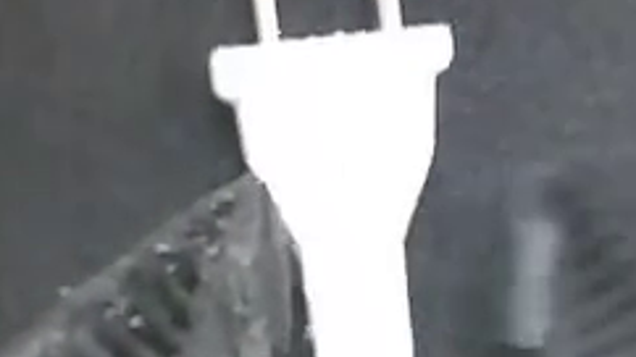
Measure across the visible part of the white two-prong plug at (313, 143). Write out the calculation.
Physical size ≈ 2.0 cm
Edge pixels: (239, 135), (432, 158)
Apparent size = √((432 - 239)² + (158 - 135)²) = 194 px
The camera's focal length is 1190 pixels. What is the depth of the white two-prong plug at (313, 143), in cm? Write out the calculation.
Distance from the camera = focal length · physical size / apparent size = 1190 · 2.0 / 194 = 12.3 cm
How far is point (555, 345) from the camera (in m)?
0.10
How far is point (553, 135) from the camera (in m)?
0.13
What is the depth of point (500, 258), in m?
0.13
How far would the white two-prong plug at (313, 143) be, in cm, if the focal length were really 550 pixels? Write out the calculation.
Distance from the camera = focal length · physical size / apparent size = 550 · 2.0 / 194 = 5.7 cm
